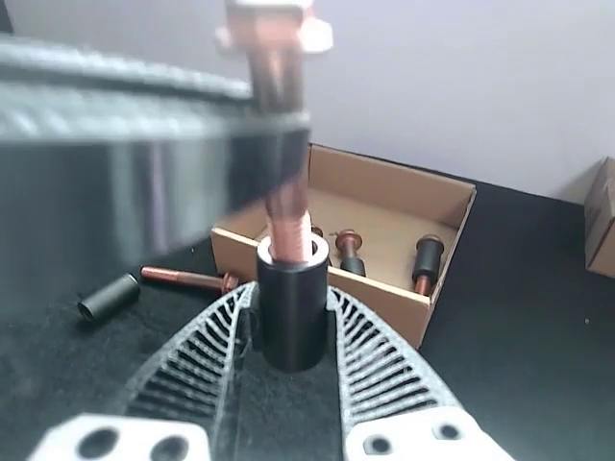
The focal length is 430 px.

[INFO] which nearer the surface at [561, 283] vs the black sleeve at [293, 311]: black sleeve at [293, 311]
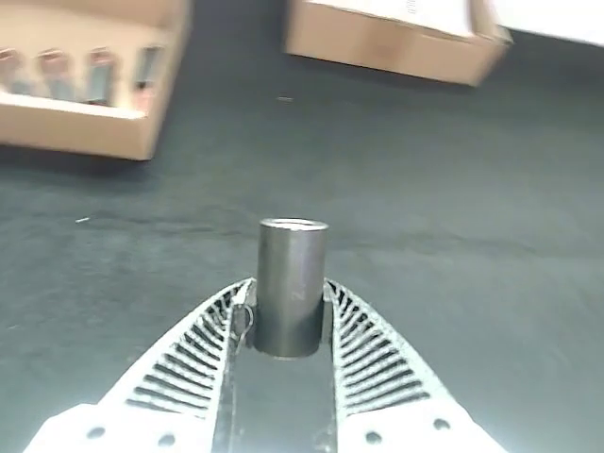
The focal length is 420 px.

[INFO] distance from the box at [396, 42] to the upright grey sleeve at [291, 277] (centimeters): 33
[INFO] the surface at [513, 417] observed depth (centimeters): 26
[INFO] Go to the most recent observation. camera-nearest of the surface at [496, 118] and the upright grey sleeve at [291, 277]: upright grey sleeve at [291, 277]
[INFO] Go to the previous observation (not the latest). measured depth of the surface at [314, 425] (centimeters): 23
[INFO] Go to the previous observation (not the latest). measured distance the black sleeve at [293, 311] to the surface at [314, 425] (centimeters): 15
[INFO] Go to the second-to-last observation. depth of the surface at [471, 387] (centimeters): 25
